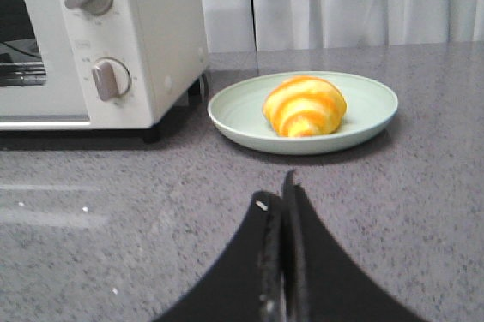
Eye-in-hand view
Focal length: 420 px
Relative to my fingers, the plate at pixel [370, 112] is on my right.
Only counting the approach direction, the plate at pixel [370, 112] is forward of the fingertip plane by 32.1 cm.
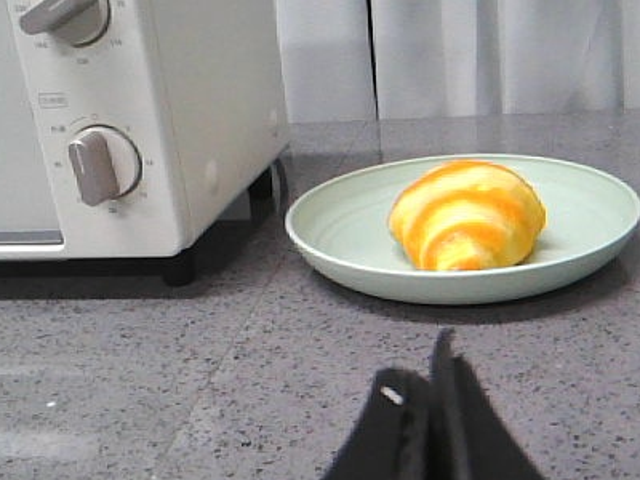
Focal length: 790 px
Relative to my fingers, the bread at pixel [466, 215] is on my right.
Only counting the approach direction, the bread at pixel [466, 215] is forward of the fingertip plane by 26.6 cm.
